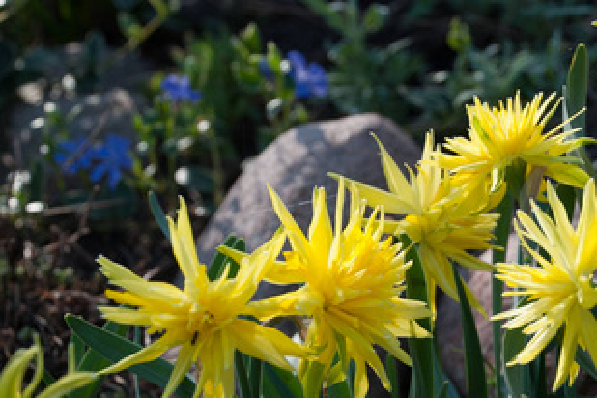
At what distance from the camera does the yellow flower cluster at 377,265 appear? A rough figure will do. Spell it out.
thirty-nine centimetres

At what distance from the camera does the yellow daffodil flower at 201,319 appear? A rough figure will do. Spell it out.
thirty-seven centimetres

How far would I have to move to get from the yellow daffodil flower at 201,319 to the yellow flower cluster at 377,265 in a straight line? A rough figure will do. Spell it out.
five centimetres

